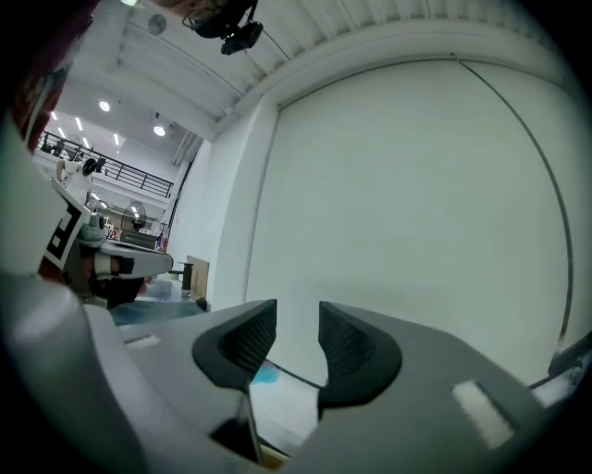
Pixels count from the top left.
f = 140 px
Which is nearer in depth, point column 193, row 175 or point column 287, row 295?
point column 287, row 295
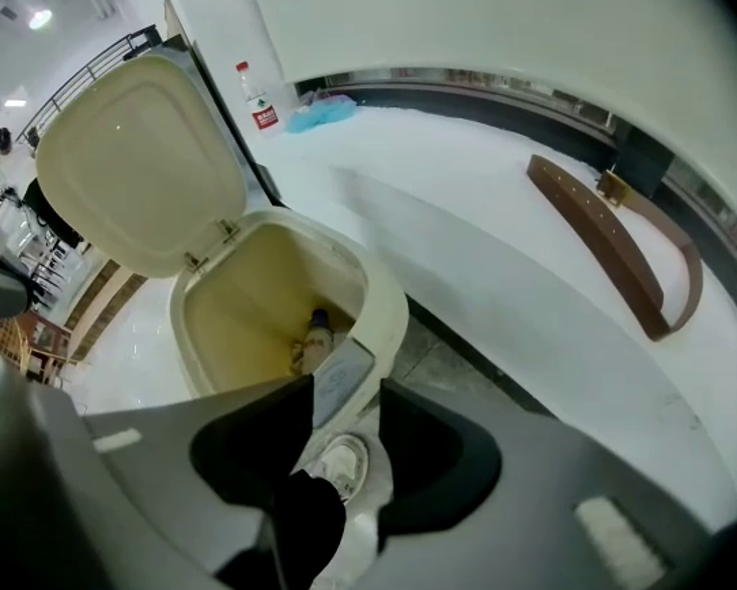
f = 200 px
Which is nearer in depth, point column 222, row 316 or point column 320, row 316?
point column 222, row 316
